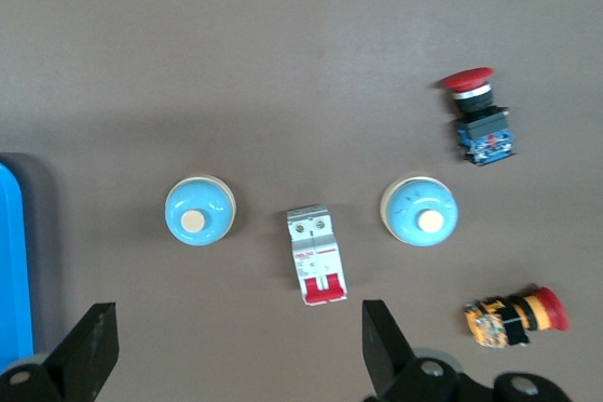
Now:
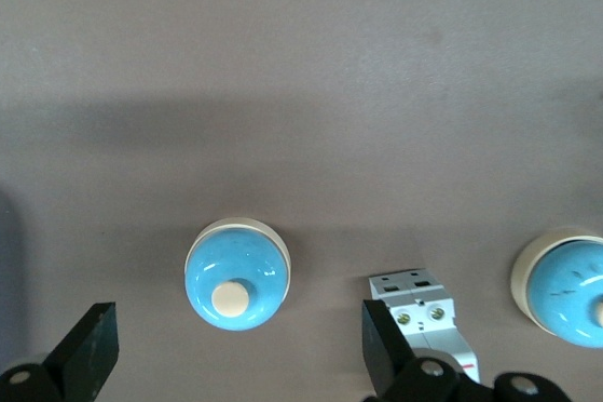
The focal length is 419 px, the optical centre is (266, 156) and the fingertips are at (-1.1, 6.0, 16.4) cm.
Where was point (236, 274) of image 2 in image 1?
[197, 206]
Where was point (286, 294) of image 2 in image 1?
[232, 223]
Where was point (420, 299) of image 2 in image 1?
[310, 217]
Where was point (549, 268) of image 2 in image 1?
[396, 197]
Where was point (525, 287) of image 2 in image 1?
[385, 211]
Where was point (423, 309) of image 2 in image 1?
[312, 222]
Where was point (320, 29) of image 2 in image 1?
[247, 50]
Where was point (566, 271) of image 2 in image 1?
[403, 197]
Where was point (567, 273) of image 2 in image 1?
[404, 199]
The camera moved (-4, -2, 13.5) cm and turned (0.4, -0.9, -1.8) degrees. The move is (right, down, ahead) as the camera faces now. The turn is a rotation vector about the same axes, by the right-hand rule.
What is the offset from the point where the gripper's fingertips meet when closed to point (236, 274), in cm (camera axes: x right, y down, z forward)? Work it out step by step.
Match in image 1: (197, 206)
Lens distortion: small
With the camera's turn undone = (197, 206) rotated by (-0.4, 0.9, 1.8) degrees = (202, 207)
Shift in y = 207 − 274 = -67 px
Pixels from centre = 207 − 156 = 51 px
Depth = (focal length × move down − pixels from centre × move ahead) ÷ shift = (419 × (-2) − 51 × 13.5) ÷ (-67) = (-838 − 688.5) ÷ (-67) = -1526.5 ÷ (-67) = 22.8 cm
Right of the camera = (x − centre x) × depth ÷ focal length = (236 − 266) × 22.8 ÷ 419 = -1.6 cm
Down from the camera = (y − centre y) × depth ÷ focal length = (274 − 156) × 22.8 ÷ 419 = 6.4 cm
Offset = (right, down, depth) − fingertips = (-1.6, 6.4, 22.8) − (-1.1, 6.0, 16.4) = (-0.5, 0.4, 6.4) cm
If I closed now, would that point be between the fingertips? no
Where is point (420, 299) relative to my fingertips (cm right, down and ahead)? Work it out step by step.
Match in image 1: (310, 217)
Lens distortion: small
With the camera's turn undone = (310, 217) rotated by (-0.4, 0.9, 1.8) degrees = (315, 222)
Shift in x = 315 − 420 = -105 px
Pixels from centre = 315 − 266 = 49 px
Depth = (focal length × move right − pixels from centre × move ahead) ÷ shift = (419 × (-4) − 49 × 13.5) ÷ (-105) = (-1676 − 661.5) ÷ (-105) = -2337.5 ÷ (-105) = 22.3 cm
Right of the camera = (x − centre x) × depth ÷ focal length = (420 − 266) × 22.3 ÷ 419 = 8.2 cm
Down from the camera = (y − centre y) × depth ÷ focal length = (299 − 156) × 22.3 ÷ 419 = 7.6 cm
Offset = (right, down, depth) − fingertips = (8.2, 7.6, 22.3) − (-1.1, 6.0, 16.4) = (9.3, 1.6, 5.9) cm
If I closed now, would that point be between the fingertips? no
